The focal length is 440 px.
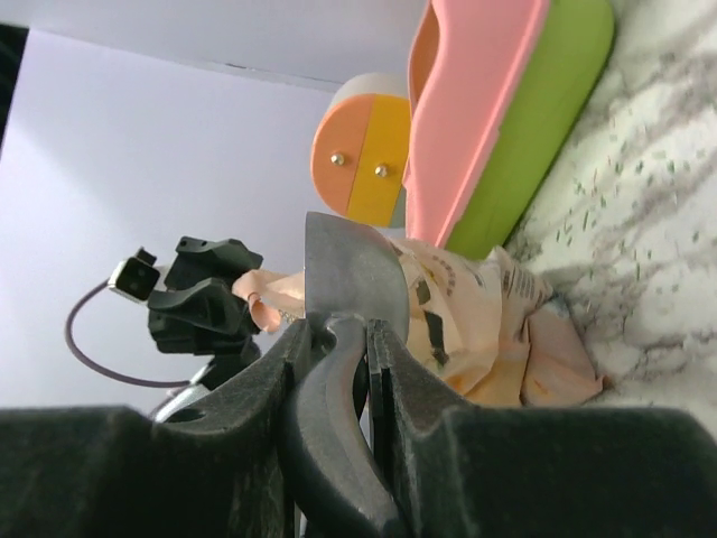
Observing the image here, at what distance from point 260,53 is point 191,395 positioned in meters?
0.70

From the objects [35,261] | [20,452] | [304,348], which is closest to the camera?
[20,452]

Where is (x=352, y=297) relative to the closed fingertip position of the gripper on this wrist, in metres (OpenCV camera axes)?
(0.004, -0.009, 0.005)

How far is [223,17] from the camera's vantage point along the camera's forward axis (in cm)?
79.5

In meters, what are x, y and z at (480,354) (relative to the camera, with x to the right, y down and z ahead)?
(0.082, 0.057, 0.302)

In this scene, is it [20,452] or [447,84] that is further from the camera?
[447,84]

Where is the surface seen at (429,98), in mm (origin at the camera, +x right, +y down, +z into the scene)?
(62, -155, 394)

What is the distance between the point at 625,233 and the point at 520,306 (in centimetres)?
8.9

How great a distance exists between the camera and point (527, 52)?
0.35m

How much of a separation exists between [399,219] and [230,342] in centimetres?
37.1

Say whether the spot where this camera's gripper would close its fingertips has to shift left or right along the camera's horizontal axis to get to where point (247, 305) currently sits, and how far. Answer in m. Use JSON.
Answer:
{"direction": "left", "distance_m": 0.117}

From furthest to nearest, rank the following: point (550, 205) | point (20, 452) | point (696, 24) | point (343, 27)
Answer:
point (343, 27)
point (550, 205)
point (696, 24)
point (20, 452)

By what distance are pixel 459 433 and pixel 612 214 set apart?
13.53 inches

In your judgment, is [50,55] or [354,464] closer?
[354,464]

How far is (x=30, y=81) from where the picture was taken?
0.95m

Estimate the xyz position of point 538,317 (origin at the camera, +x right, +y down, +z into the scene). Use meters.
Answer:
(0.135, 0.036, 0.334)

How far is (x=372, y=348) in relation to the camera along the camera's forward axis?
117mm

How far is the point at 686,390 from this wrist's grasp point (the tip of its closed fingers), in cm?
20.7

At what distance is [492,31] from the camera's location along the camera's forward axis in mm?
353

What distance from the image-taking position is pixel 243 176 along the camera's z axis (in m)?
0.98

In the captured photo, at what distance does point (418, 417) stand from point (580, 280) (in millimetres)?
325

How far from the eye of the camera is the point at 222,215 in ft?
3.19

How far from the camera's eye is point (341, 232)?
16.8 centimetres

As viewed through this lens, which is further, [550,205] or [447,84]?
[550,205]

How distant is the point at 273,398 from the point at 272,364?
0.66 inches

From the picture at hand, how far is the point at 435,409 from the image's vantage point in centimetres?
7.6

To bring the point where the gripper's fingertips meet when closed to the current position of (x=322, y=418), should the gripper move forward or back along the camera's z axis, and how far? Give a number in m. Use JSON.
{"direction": "back", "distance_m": 0.067}
